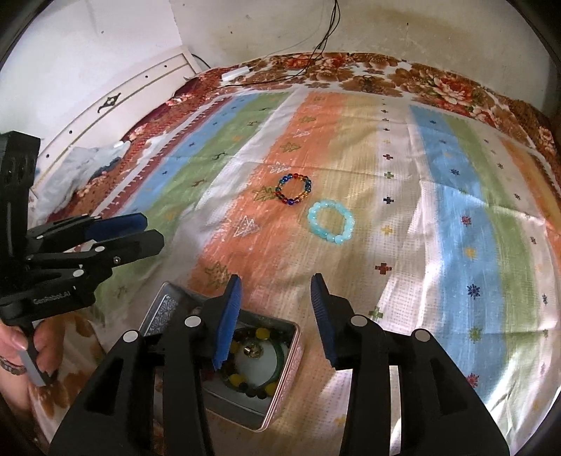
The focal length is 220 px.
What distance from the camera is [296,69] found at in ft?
2.44

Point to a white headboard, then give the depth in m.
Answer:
[116, 102], 0.650 m

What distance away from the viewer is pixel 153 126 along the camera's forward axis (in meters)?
0.67

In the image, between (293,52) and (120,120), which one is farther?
(293,52)

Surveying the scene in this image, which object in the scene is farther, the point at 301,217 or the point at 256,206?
the point at 256,206

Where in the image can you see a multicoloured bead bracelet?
[291, 202]

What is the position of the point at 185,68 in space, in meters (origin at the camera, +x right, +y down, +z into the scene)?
(-0.552, -0.947, 0.908)

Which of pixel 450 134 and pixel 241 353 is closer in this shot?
pixel 241 353

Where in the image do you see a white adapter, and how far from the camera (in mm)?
(237,74), 836 mm

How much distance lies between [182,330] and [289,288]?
17.4cm

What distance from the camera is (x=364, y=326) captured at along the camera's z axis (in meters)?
0.07

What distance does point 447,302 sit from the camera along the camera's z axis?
0.18m

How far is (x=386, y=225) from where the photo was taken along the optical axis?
261 millimetres

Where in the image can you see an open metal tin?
(291, 358)

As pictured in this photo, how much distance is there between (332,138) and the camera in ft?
1.34

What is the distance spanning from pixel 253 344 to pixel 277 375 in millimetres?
41

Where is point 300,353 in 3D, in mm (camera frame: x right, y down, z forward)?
(18, 108, 167)

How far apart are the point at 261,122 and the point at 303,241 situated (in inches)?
14.83

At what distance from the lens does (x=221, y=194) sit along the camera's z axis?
1.153 ft

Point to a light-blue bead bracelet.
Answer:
(335,240)

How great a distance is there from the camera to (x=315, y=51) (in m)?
0.74

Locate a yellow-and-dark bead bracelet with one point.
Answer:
[238, 379]

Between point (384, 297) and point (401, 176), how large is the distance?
21.0 centimetres
